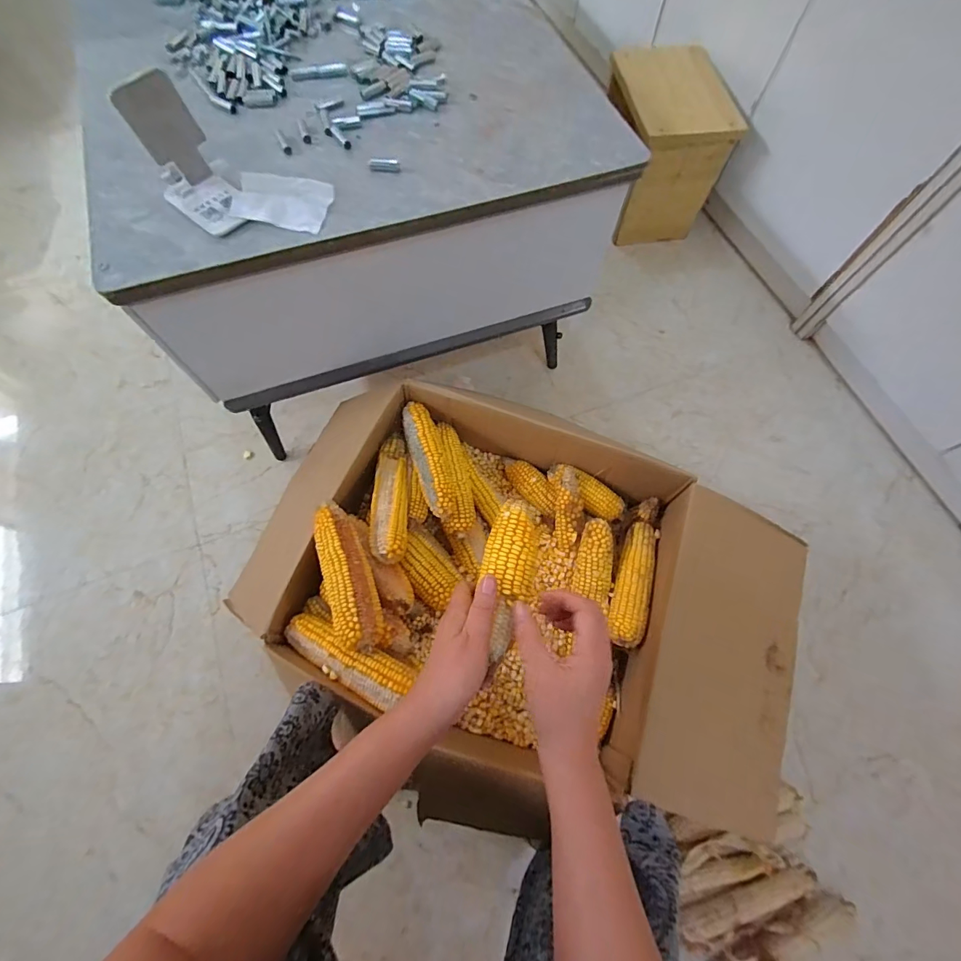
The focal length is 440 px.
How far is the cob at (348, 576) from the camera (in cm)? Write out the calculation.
Edge pixels: (326, 504), (364, 651)
Actual span ≈ 18.5 cm
Span in pixels = √((364 - 326)² + (651 - 504)²) = 152 px
Distance = focal length × actual span / span in pixels = 440 × 18.5 / 152 = 53.6 cm
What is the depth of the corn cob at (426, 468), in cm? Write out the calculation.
Edge pixels: (412, 402), (443, 521)
Actual span ≈ 18.2 cm
Span in pixels = √((443 - 412)² + (521 - 402)²) = 123 px
Distance = focal length × actual span / span in pixels = 440 × 18.2 / 123 = 65.1 cm
